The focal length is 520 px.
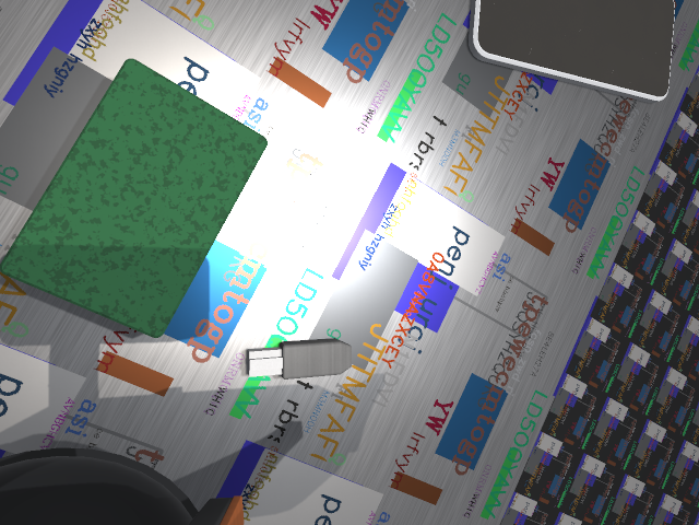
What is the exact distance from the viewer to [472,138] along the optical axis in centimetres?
27.9

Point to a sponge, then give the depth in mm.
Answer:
(137,201), 203 mm

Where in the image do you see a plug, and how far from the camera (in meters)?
(300,359), 0.243 meters

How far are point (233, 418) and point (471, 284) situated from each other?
0.140 meters

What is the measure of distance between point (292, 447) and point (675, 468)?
146.9 cm

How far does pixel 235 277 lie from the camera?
24.6cm

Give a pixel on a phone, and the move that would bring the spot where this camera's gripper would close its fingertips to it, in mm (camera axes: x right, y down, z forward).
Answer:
(580, 42), offset (109, -171, 195)

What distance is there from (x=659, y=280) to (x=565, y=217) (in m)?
1.201

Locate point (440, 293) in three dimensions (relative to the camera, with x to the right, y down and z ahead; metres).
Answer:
(0.049, 0.017, 0.276)

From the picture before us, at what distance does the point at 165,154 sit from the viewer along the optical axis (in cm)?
20.5

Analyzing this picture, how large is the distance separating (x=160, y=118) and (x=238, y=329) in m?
0.099

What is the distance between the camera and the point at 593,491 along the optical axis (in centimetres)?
124.2

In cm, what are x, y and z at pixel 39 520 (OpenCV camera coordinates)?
(-12.6, 10.5, 22.2)

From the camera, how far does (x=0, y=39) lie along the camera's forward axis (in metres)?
0.218

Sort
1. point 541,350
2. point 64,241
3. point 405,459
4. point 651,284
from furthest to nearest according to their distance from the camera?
point 651,284, point 541,350, point 405,459, point 64,241

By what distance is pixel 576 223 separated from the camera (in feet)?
0.985

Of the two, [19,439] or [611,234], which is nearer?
[19,439]

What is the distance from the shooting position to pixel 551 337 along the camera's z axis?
0.975 ft

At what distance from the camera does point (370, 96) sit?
0.262 m

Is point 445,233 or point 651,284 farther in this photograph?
point 651,284
